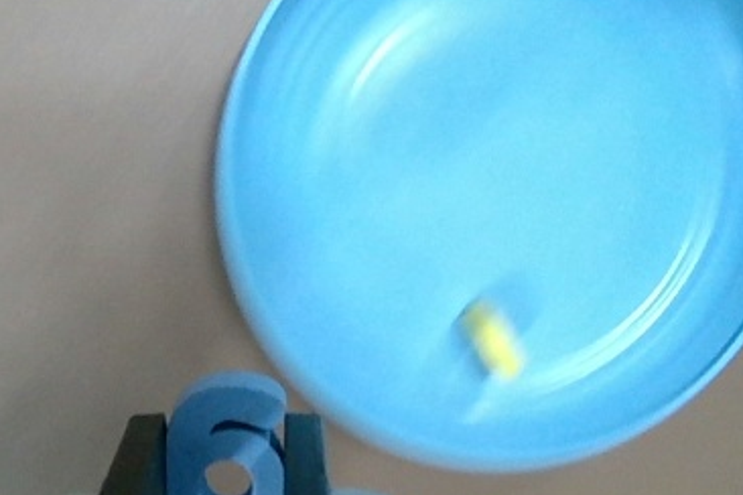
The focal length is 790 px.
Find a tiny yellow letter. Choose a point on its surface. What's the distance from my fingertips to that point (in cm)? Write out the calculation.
Where the fingertips would meet: at (224, 453), depth ≈ 16.4 cm
Tiny yellow letter: at (494, 337), depth ≈ 25.9 cm
Ahead = object depth - fingertip depth = 25.9 - 16.4 = 9.5 cm
Right of the fingertips ≈ 8.3 cm
Down from the fingertips ≈ -0.3 cm
Distance = √(ahead² + right² + down²) = √(9.5² + 8.3² + (-0.3)²) = 12.6 cm
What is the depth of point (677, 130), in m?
0.28
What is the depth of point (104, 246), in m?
0.27
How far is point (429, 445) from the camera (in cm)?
25.9
